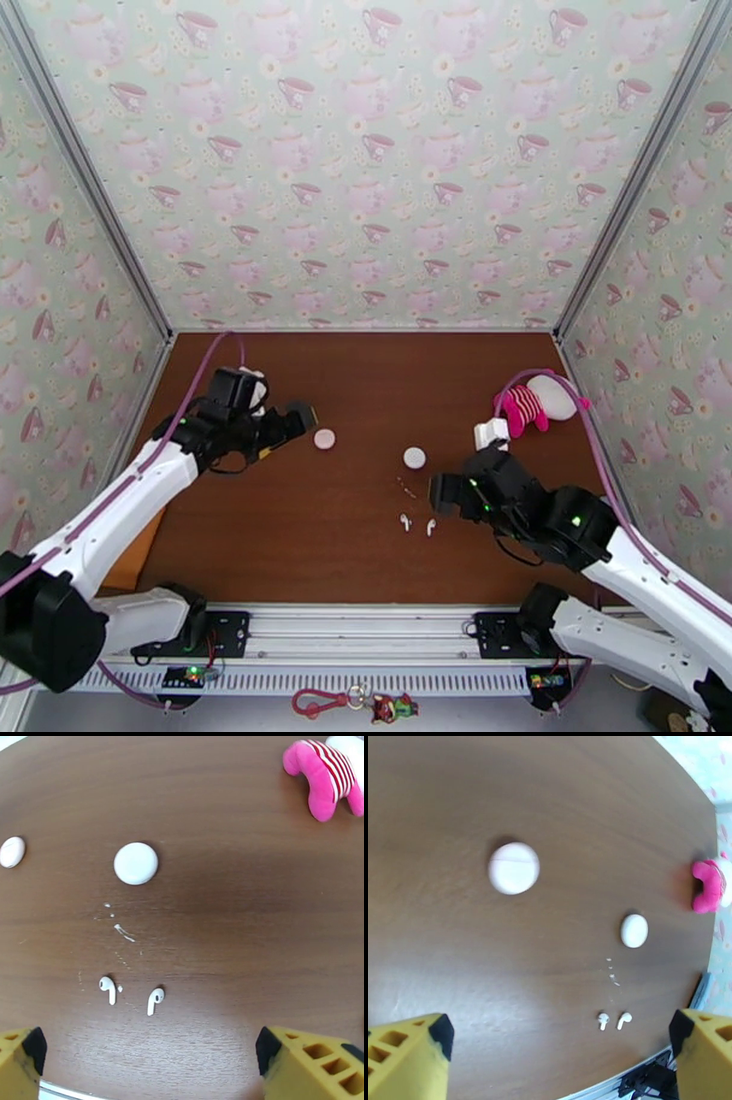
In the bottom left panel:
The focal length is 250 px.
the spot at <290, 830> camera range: 28 cm
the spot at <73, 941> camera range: 28 cm
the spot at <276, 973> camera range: 25 cm
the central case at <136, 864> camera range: 27 cm
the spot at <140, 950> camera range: 27 cm
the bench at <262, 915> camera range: 27 cm
